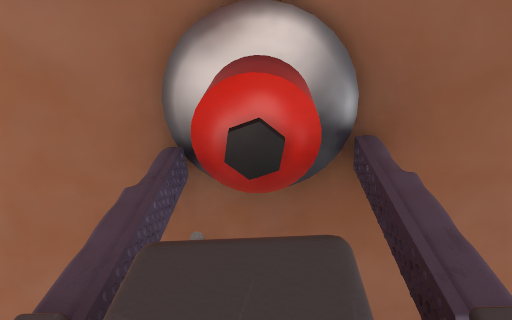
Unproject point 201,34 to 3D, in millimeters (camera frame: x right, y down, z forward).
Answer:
(-23, -52, 144)

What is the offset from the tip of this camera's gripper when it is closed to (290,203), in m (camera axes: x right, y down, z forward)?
(0.013, 0.026, 0.024)

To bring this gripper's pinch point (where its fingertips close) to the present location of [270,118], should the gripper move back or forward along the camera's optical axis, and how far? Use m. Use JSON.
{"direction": "back", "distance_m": 0.053}

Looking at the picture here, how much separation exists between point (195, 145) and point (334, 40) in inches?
2.85

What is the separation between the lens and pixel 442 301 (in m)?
0.078

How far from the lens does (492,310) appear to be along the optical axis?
0.071 metres

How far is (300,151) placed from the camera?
0.122 m

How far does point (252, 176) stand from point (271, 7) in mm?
70

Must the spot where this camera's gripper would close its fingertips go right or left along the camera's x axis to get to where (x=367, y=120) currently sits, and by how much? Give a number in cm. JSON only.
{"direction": "right", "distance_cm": 4.8}

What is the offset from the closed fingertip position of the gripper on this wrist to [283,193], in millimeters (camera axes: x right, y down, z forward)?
(9, 20, 21)

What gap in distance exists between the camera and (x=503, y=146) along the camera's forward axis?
0.564 ft

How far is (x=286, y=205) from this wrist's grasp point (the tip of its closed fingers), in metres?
0.038

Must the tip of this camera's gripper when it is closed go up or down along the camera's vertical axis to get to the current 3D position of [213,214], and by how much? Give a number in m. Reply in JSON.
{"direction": "down", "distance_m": 0.032}

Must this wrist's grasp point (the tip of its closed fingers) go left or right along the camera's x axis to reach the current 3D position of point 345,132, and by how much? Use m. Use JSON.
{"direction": "right", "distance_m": 0.036}

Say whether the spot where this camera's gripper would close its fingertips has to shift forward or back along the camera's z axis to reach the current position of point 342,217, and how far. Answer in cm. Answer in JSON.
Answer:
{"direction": "forward", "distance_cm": 2.7}

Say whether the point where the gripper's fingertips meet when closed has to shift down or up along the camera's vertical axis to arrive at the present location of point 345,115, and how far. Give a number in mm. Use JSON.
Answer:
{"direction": "up", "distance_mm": 19}

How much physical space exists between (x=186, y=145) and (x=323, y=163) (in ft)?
0.219

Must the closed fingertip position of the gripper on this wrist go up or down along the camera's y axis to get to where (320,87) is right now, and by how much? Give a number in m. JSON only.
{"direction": "up", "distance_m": 0.030}

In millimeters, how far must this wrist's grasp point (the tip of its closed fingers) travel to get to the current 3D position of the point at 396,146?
65

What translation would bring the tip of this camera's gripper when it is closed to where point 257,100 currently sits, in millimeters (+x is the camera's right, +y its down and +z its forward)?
(-6, -18, -54)
